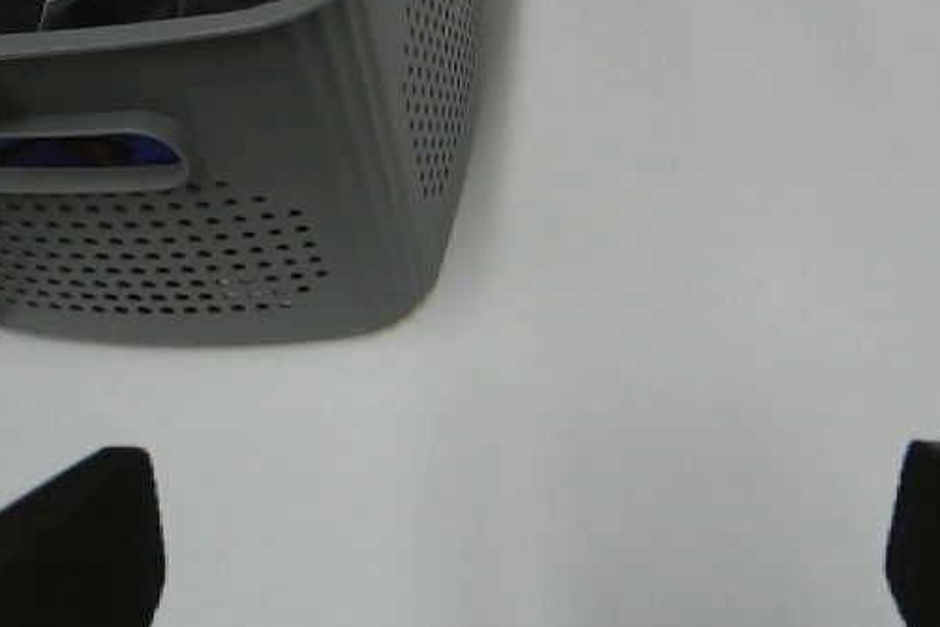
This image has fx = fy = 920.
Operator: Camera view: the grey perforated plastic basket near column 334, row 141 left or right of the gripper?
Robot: Left
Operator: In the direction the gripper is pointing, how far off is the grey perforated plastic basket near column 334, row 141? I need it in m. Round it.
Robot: Approximately 0.22 m
